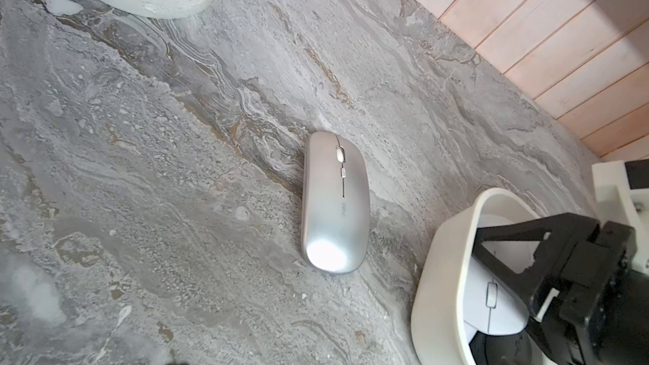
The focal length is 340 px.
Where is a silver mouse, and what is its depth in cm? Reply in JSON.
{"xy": [336, 204], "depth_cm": 25.4}
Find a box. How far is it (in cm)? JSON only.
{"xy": [440, 290], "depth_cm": 24.8}
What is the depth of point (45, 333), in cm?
16.8
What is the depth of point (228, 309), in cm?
21.3
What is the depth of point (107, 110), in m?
0.22
